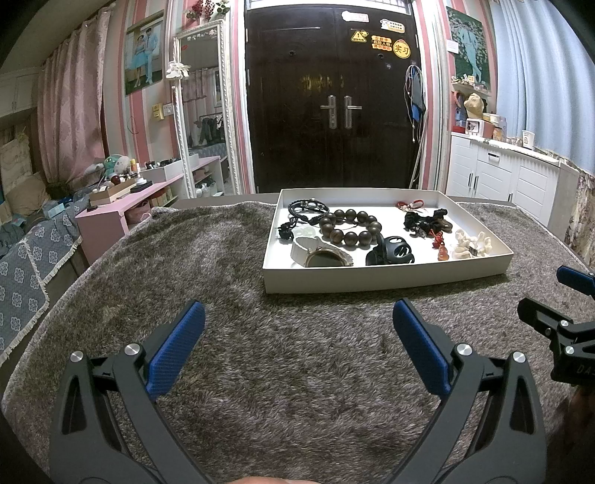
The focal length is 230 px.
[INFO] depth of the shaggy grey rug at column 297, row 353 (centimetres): 17.0
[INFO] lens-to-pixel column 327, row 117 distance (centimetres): 162.5
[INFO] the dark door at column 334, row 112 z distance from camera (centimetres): 160.0
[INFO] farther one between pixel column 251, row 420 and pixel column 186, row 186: pixel column 186, row 186
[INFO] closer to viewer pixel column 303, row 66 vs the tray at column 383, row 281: tray at column 383, row 281
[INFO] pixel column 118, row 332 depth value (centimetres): 17.0
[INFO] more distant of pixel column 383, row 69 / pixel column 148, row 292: pixel column 383, row 69
